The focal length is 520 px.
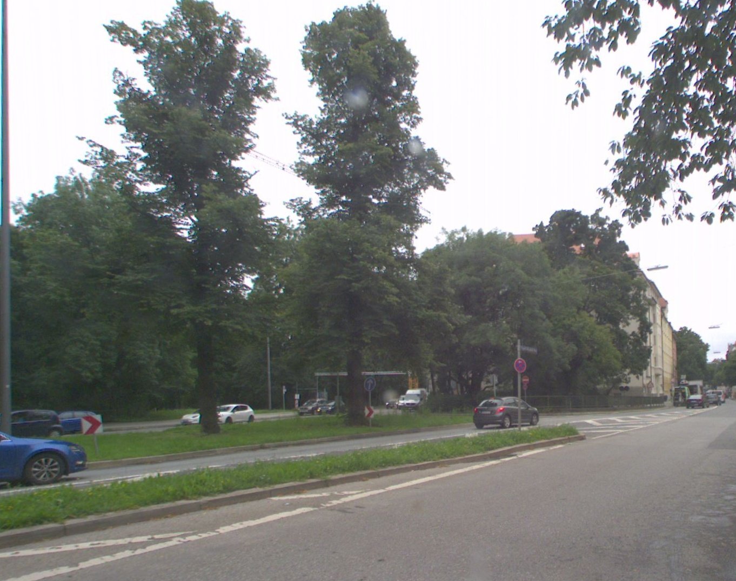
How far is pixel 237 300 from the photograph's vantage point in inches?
954

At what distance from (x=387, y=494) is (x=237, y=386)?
78.4m

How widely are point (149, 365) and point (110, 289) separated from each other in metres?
23.7

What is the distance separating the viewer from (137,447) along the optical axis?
17.4 metres

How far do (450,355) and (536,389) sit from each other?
30.4 feet

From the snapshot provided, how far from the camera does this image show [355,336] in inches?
1048

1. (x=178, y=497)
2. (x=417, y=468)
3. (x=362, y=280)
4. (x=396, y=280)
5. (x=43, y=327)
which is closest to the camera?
(x=178, y=497)

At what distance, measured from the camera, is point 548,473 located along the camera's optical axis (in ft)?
29.4

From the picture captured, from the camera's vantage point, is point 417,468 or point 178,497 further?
point 417,468

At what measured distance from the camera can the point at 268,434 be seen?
22341 millimetres

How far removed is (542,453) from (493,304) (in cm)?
2632

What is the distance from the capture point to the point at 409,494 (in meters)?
7.59

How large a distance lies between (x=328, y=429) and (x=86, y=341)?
2446cm

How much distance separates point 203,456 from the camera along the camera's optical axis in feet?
55.3

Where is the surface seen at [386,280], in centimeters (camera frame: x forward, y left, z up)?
(2459, -100, 41)

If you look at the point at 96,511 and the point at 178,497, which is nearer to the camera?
the point at 96,511

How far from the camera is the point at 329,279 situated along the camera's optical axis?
1051 inches

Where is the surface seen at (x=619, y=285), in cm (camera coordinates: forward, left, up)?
(5230, -2648, 87)

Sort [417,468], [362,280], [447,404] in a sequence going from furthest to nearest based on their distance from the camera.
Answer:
[447,404]
[362,280]
[417,468]

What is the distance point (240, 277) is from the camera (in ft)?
76.7

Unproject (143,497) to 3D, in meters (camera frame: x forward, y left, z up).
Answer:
(7.16, 2.84, -2.67)

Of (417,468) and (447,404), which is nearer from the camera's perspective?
(417,468)

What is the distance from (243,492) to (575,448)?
9.13 metres
